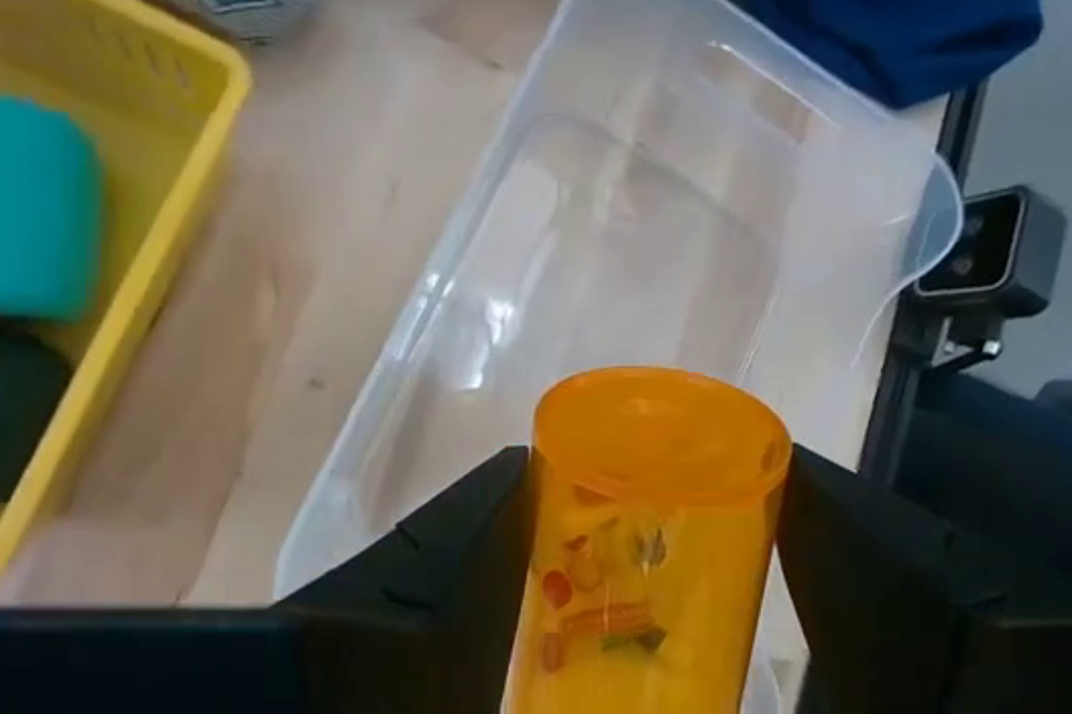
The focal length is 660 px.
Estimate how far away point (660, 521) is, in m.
0.09
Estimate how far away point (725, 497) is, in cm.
8.6
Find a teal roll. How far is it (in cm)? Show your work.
Location: (23, 186)
Edge pixels: (21, 100), (21, 316)
Apparent size = 316 - 100 = 216 px
Real size ≈ 5.3 cm
Distance from the camera = focal length × real size / apparent size = 660 × 5.3 / 216 = 16.2 cm
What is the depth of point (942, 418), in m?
0.29
